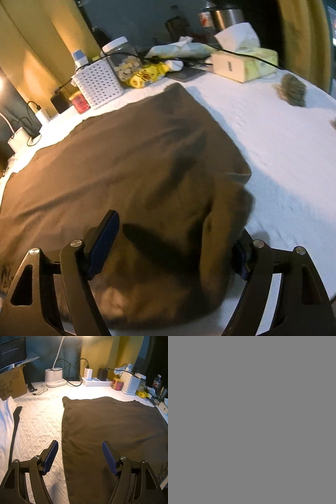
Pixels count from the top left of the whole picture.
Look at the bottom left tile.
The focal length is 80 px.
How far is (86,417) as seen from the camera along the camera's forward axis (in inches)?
7.92

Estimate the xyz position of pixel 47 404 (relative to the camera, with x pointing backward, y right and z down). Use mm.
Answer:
(-235, -116, -52)

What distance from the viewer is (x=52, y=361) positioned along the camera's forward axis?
0.28 metres

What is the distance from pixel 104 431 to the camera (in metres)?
0.19

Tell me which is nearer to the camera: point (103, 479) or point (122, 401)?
point (103, 479)

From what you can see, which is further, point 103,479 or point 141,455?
point 141,455

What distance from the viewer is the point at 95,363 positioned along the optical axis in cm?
33.9

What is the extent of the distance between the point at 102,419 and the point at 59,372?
30.4 centimetres

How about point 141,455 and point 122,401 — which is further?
point 122,401

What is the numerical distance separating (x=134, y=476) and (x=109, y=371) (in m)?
0.50

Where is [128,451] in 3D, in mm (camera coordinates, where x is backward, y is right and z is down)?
(-162, 109, 75)

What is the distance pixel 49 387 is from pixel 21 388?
0.13 metres

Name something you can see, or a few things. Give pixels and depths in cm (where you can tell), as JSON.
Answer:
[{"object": "cardboard box", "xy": [3, 387]}, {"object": "dark strap", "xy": [15, 424], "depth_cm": 15.6}, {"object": "dark brown garment", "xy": [113, 434], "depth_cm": 18.8}, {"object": "white textured table cover", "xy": [37, 421], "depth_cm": 18.4}]

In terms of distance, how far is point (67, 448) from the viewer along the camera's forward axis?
5.86 inches

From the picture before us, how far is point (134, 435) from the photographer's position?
7.77 inches

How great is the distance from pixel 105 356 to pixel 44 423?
42.1cm

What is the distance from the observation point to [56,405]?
0.784 feet

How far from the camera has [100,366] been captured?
0.36m
